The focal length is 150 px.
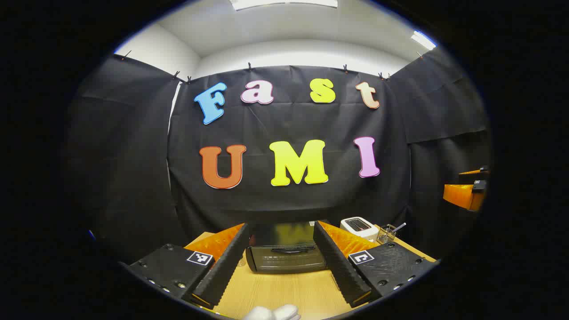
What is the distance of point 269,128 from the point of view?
2.706 feet

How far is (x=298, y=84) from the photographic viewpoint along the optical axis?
33.10 inches

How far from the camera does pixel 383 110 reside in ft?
2.594

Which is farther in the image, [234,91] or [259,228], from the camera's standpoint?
[234,91]

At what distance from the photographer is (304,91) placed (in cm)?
84.1

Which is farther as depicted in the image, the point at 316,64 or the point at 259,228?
the point at 316,64

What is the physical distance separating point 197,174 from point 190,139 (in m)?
0.263

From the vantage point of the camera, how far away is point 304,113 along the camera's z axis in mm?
836

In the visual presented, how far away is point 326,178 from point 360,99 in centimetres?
71.0

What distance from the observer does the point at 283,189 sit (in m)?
0.783

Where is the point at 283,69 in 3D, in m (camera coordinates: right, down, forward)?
(0.006, -0.798, 0.839)

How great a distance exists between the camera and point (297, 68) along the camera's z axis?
0.843 m

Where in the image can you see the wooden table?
(284,293)

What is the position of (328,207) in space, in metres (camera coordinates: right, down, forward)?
(0.265, 0.290, 0.758)

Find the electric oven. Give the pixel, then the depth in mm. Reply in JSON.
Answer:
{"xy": [286, 258], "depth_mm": 364}

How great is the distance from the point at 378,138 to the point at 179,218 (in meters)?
1.498

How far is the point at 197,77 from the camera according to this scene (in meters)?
0.848

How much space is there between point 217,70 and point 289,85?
66.9 centimetres
